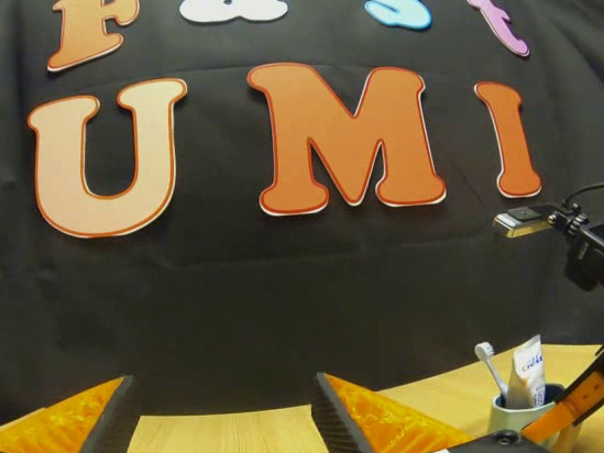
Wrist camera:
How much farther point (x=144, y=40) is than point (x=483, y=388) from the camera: 10.0 cm.
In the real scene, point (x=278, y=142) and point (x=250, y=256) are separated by 25.0 cm, point to point.
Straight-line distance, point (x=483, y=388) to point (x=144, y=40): 107.5 cm.
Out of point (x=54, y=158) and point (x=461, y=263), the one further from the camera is point (x=461, y=263).
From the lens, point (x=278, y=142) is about 65.4 cm away.
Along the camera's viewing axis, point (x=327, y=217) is 67.1 cm out.
